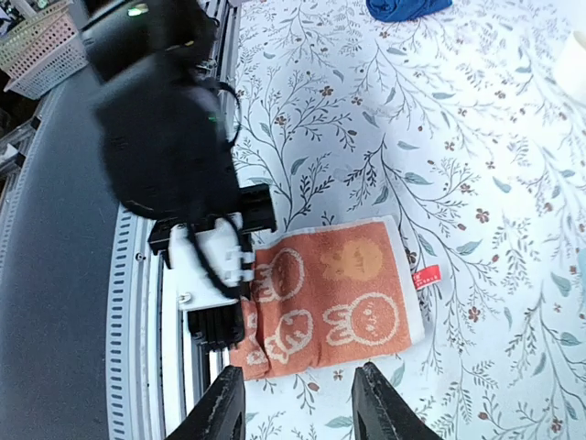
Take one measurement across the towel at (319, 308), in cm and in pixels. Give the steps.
True size ≈ 13.3 cm
Opposite edges: (304, 229), (331, 364)
Size in pixels = √((331 − 304)² + (364 − 229)²) = 138 px
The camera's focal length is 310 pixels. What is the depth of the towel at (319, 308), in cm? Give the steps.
Depth = focal length × true size ÷ size in pixels = 310 × 13.3 ÷ 138 = 29.9 cm
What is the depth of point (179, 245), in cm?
20.0
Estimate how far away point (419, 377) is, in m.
0.25
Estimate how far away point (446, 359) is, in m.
0.25
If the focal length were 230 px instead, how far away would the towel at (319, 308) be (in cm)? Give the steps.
Depth = focal length × true size ÷ size in pixels = 230 × 13.3 ÷ 138 = 22.2 cm
